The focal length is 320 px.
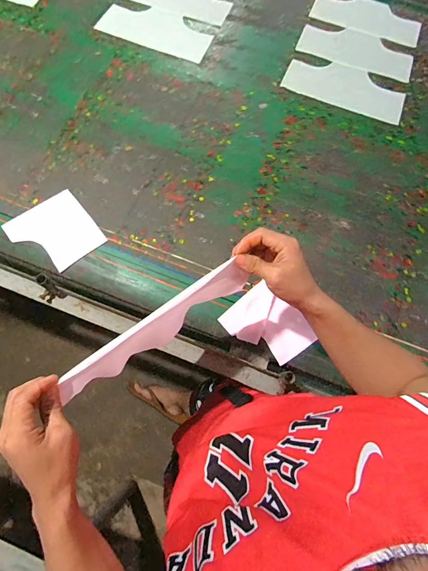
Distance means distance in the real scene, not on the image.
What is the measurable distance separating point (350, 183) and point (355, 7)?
2.012 ft

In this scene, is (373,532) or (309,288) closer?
(373,532)

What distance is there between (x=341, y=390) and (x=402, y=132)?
646 millimetres

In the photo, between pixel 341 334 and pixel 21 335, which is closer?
pixel 341 334

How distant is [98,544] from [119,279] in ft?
1.365

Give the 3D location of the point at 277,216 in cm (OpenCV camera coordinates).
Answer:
(13.9, -15.2, 71.2)

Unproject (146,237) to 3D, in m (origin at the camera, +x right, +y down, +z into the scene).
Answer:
(-0.140, -0.100, 0.679)

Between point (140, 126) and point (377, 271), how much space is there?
2.080ft

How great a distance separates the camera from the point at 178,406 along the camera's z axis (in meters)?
1.311

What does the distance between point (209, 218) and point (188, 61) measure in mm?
468

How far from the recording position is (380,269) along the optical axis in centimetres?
67.2

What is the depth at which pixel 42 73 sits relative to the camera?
2.745 ft

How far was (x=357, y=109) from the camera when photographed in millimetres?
830

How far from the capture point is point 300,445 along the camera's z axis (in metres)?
0.345

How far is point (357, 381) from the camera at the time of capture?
463mm

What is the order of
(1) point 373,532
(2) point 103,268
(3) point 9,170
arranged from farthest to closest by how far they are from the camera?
(3) point 9,170, (2) point 103,268, (1) point 373,532

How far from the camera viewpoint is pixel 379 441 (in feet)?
0.888

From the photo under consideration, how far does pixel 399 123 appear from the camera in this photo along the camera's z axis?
31.72 inches

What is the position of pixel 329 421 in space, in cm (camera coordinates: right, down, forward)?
(12.2, 14.2, 34.1)

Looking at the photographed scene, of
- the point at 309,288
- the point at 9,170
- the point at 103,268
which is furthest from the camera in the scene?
the point at 9,170

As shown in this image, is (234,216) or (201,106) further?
(201,106)

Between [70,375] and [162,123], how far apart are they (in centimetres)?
64.3

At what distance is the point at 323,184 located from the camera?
74.3cm
